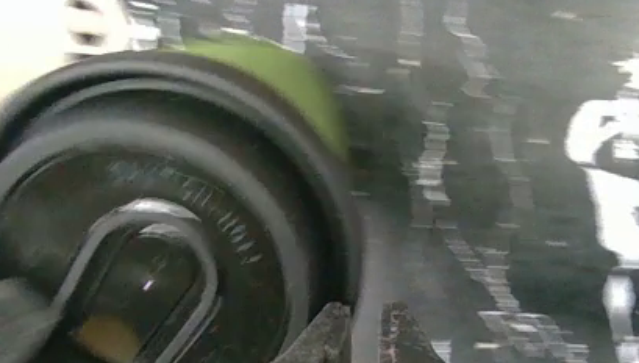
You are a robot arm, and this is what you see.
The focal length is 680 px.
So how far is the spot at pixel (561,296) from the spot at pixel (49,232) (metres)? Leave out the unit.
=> 0.15
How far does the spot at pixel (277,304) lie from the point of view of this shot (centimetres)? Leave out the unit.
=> 14
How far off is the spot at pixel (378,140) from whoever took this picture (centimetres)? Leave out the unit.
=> 25
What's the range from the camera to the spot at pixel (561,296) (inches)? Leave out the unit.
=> 8
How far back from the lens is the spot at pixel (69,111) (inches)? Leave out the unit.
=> 6
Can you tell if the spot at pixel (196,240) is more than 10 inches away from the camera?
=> Nope.
